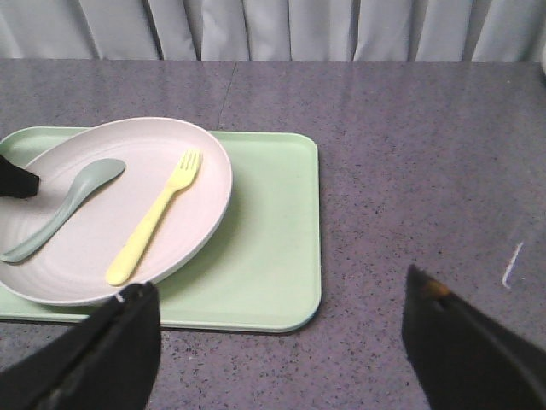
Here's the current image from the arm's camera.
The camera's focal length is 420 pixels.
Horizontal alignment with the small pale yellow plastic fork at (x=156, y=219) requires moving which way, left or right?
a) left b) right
a)

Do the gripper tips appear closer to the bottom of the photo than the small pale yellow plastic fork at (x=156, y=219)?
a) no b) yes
b)

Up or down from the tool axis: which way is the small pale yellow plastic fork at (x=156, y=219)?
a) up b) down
b)

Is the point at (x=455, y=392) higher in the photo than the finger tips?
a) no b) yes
a)

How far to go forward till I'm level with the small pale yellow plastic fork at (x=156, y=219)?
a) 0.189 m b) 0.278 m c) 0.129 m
b)

